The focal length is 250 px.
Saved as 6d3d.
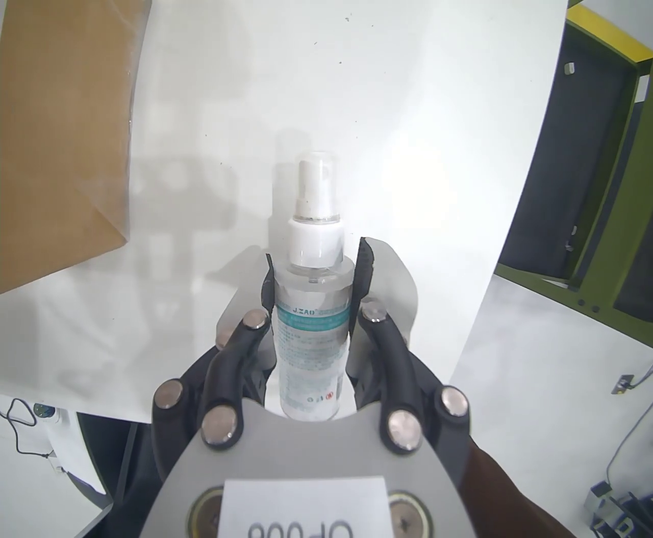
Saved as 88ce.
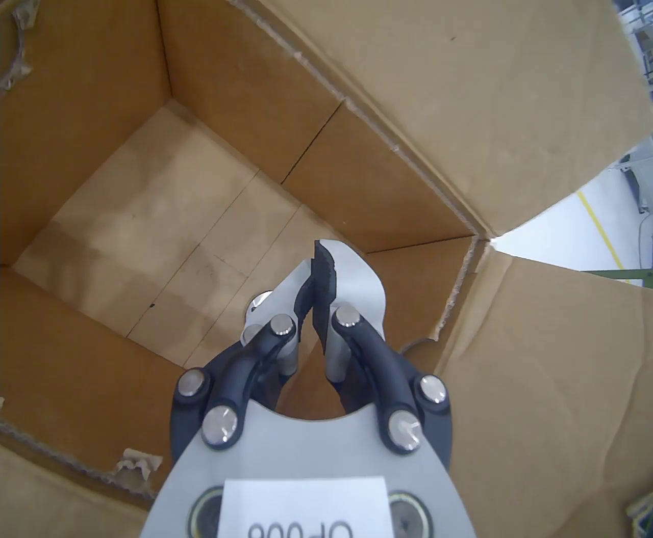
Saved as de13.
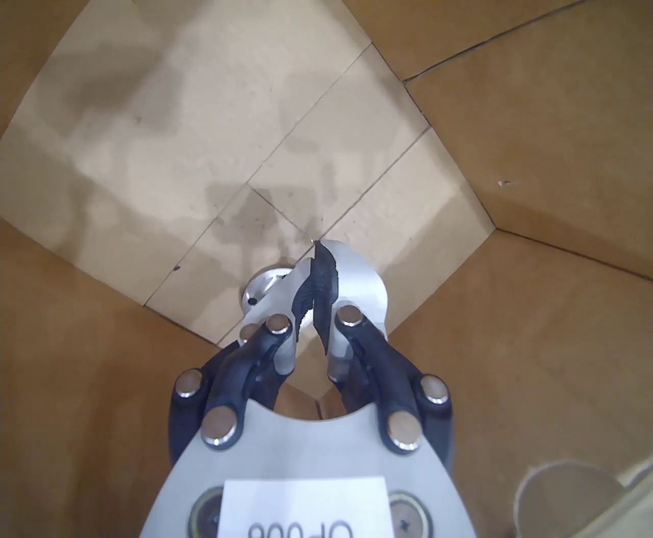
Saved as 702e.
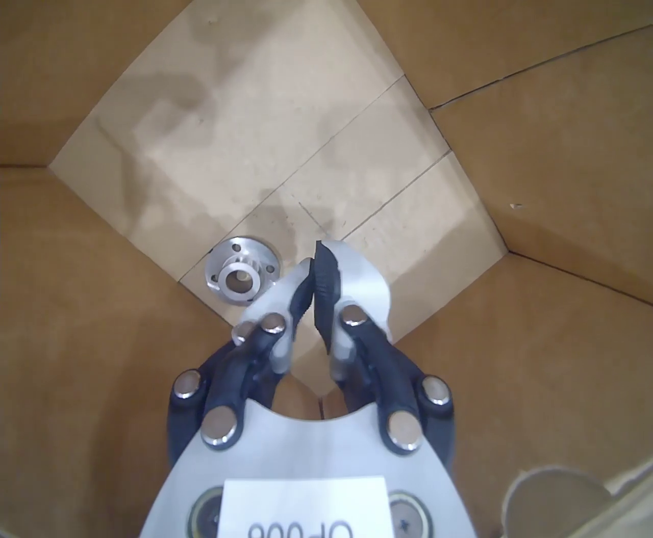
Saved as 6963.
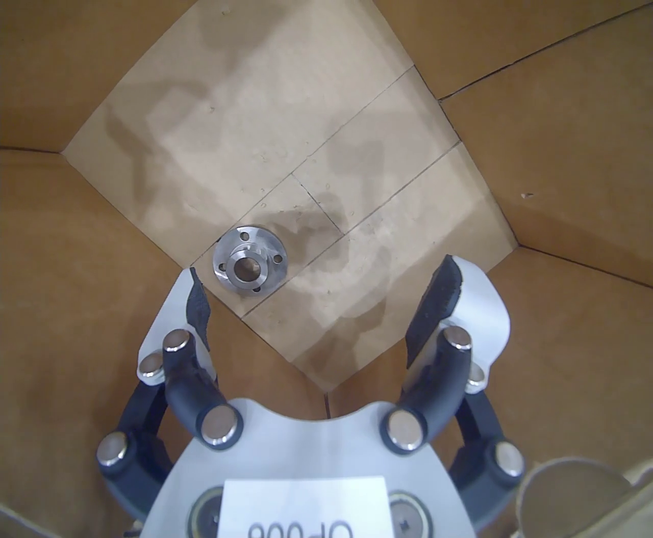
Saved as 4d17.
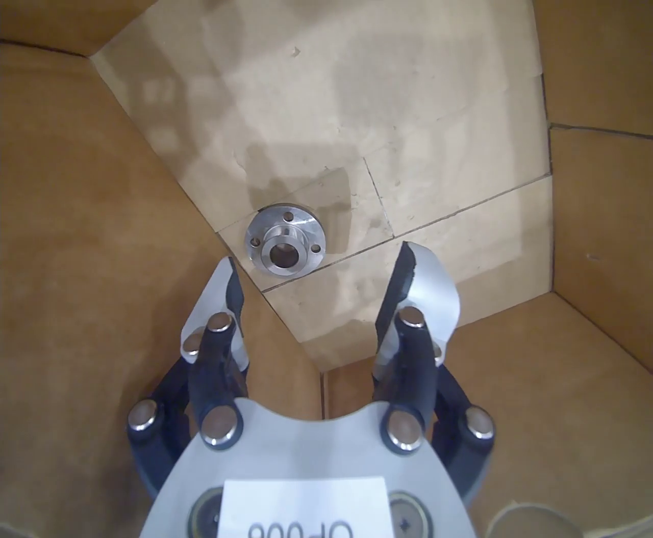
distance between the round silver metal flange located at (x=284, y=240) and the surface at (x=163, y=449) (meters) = 0.117
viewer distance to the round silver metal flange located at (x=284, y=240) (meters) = 0.158
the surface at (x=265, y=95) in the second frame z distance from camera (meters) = 0.180
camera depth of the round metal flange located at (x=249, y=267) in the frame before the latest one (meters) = 0.191
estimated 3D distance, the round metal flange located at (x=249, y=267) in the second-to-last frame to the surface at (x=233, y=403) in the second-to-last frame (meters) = 0.137
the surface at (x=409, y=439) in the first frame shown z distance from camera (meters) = 0.053
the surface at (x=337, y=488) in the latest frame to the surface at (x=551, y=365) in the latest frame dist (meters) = 0.193
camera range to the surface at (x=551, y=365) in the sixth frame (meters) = 0.155
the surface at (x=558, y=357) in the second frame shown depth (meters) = 0.126
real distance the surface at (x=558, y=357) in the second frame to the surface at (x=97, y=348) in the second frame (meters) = 0.314
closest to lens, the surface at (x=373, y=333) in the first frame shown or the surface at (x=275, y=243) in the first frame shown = surface at (x=373, y=333) in the first frame shown
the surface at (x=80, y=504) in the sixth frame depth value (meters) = 0.057
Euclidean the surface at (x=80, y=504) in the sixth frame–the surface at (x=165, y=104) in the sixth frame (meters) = 0.173
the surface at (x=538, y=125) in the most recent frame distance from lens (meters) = 0.137
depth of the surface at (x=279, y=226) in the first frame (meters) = 0.142
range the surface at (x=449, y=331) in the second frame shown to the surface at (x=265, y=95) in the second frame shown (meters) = 0.220
